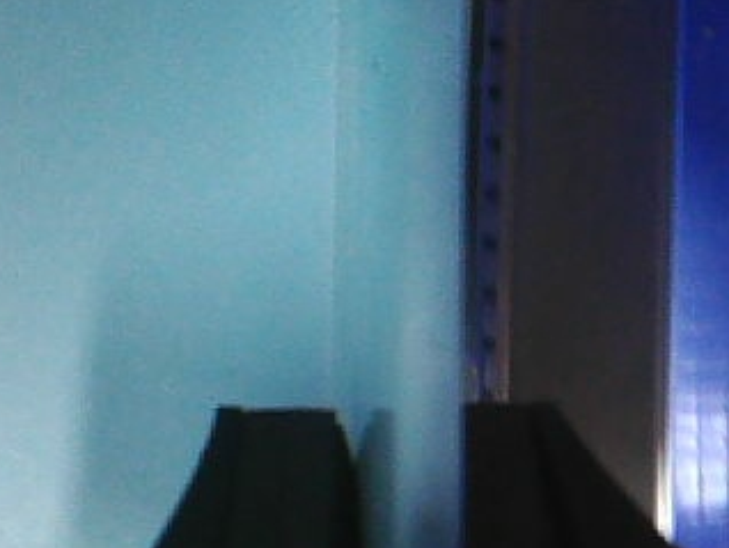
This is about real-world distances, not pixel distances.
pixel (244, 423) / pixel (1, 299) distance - 3.2 inches
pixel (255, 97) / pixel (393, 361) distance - 4.0 inches
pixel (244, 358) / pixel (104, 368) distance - 1.1 inches
